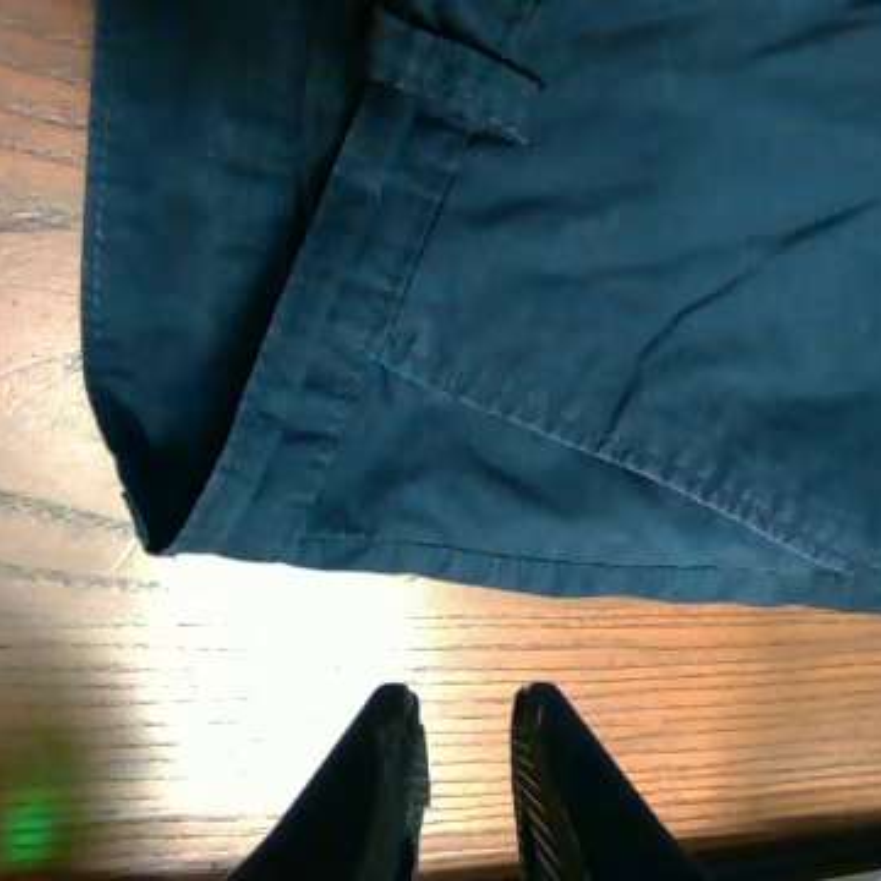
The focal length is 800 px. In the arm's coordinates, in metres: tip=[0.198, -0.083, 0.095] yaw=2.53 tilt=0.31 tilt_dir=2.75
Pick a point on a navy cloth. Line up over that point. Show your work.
Navy cloth: pixel (654, 297)
Going straight down, the gripper lands at: (342, 447)
Gap right in the image ≈ 0.076 m
Gap up in the image ≈ 0.028 m
Image right, in the arm's axes = (cos(yaw), sin(yaw)) = (cos(2.53), sin(2.53)) = (-0.819, 0.574)
Image up, in the arm's axes = (-sin(yaw), cos(yaw)) = (-0.574, -0.819)
Move = gap right * image right + gap up * image up = 0.076 * (-0.819, 0.574) + 0.028 * (-0.574, -0.819) = (-0.078, 0.021) m
Target = tip + move = (0.198, -0.083) + (-0.078, 0.021) = (0.120, -0.062) m
Length of the move = sqrt((-0.078)^2 + 0.021^2) = 0.081 m
Lined up to begin with (within 0.02 m)? 0.081 >= 0.02, so no
